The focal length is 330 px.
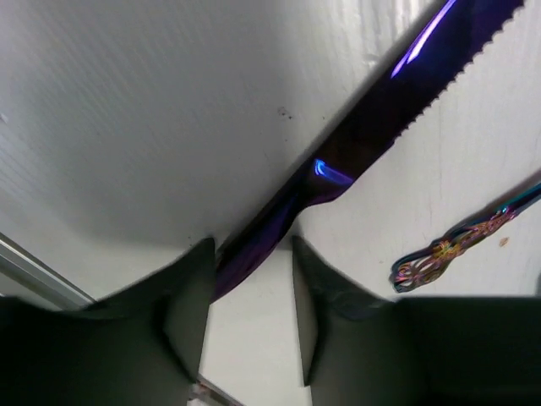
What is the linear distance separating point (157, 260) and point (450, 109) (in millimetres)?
132

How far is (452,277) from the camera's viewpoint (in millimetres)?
164

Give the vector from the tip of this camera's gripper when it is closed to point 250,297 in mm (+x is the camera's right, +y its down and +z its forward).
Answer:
(-2, 32, 28)

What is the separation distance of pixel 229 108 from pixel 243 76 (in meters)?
0.011

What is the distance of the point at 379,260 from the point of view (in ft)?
0.505

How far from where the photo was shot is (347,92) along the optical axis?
0.096 metres

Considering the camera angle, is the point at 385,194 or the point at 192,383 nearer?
the point at 192,383

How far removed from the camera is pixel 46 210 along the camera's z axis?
0.432ft

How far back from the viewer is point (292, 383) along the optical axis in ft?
0.910

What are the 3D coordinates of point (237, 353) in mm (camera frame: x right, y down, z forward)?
(-19, 104, 233)

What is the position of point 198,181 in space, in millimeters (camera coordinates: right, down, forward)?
(-24, -9, 121)

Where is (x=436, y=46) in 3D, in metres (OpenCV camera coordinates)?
(0.045, -0.041, 0.085)

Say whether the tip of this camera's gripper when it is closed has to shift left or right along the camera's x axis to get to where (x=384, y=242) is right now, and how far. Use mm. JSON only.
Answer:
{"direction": "right", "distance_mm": 58}

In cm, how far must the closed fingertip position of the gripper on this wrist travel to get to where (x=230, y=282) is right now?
2.5

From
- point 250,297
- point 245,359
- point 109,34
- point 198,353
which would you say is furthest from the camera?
point 245,359

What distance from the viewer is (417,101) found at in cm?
9.6

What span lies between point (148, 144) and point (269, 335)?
15.0cm

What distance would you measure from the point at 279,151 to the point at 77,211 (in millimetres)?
85

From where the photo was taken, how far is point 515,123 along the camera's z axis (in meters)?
0.103

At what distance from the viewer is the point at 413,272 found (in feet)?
0.525

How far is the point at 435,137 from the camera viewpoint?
0.107m

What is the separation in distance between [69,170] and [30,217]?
1.42 inches

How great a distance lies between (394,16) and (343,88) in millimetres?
21

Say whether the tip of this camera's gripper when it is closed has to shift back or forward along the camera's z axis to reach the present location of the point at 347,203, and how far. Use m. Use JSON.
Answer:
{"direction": "back", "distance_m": 0.021}

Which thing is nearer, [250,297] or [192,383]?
[192,383]

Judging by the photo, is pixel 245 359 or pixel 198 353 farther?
pixel 245 359

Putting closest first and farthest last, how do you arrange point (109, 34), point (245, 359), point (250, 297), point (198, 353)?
point (109, 34) → point (198, 353) → point (250, 297) → point (245, 359)
